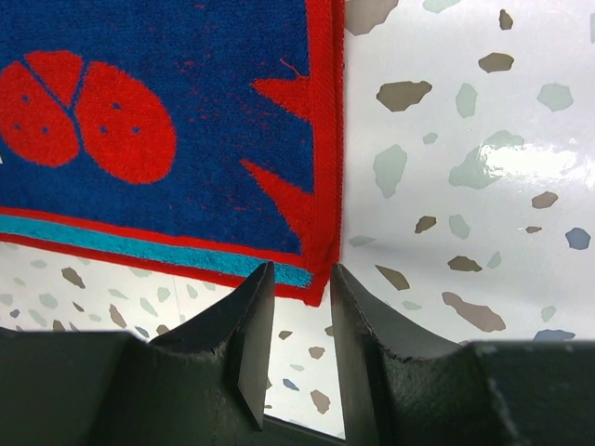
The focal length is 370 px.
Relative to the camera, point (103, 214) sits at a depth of 20 centimeters.
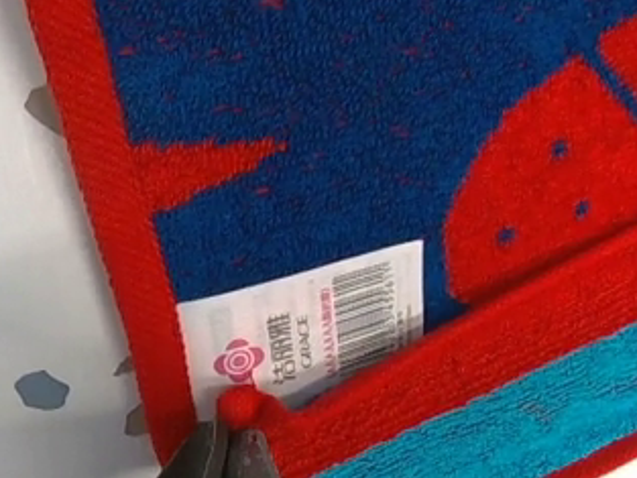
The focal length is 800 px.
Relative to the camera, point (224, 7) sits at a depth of 13 centimeters.
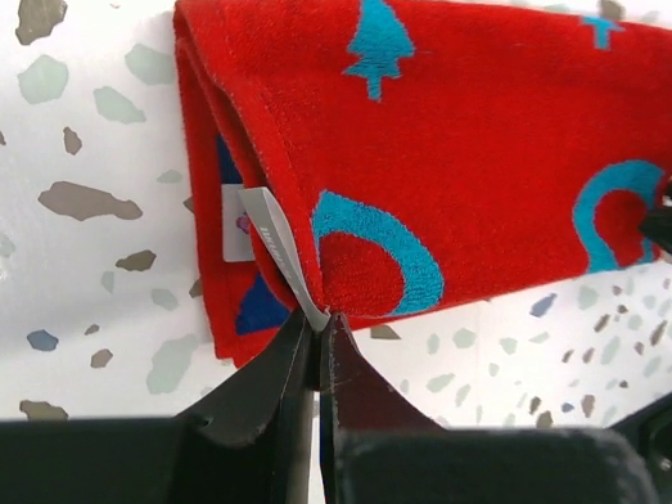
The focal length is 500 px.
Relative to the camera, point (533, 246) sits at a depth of 24 centimeters.
